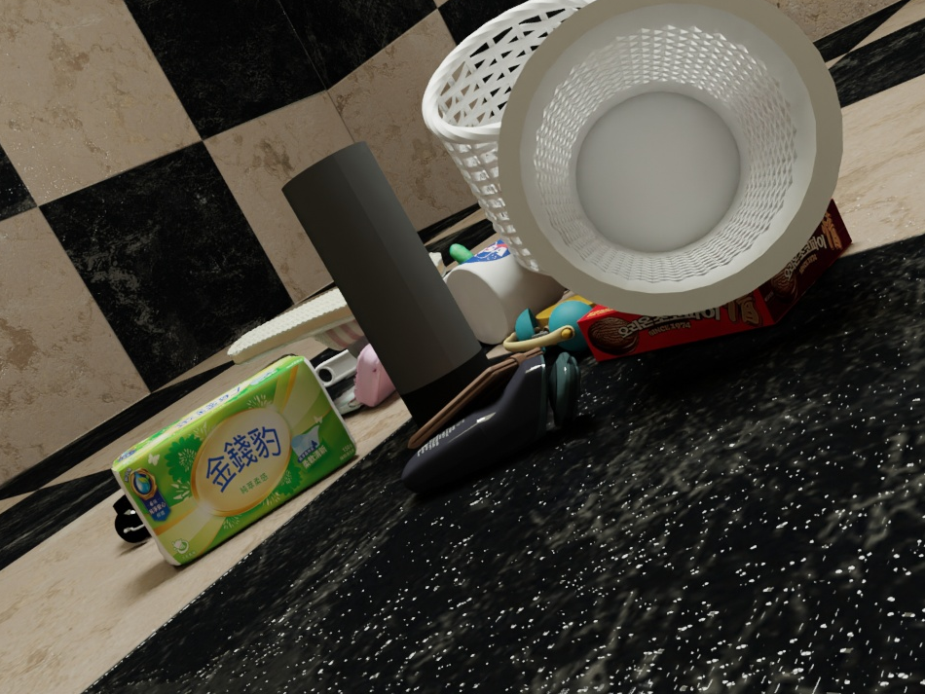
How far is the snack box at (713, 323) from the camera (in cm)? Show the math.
Edges: (591, 353), (851, 239)
Physical size across the line of sight: about 21.3 cm
Apparent size = sqrt((851 - 591)^2 + (353 - 239)^2) = 284 px
Focal length: about 890 px
Depth = focal length * physical size / apparent size = 890 * 21.3 / 284 = 66.8 cm
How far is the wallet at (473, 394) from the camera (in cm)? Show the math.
Edges: (407, 448), (534, 349)
Physical size across the line of sight: about 11.9 cm
Apparent size = sqrt((534 - 407)^2 + (448 - 349)^2) = 161 px
Depth = focal length * physical size / apparent size = 890 * 11.9 / 161 = 65.8 cm
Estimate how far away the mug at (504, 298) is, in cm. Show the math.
Edges: (475, 336), (554, 279)
Physical size across the line of sight: about 10.5 cm
Apparent size = sqrt((554 - 475)^2 + (336 - 279)^2) = 97 px
Depth = focal length * physical size / apparent size = 890 * 10.5 / 97 = 96.3 cm
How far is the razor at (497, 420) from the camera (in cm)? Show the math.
Edges: (402, 477), (580, 372)
Physical size across the line of sight: about 13.9 cm
Apparent size = sqrt((580 - 402)^2 + (477 - 372)^2) = 207 px
Depth = focal length * physical size / apparent size = 890 * 13.9 / 207 = 59.8 cm
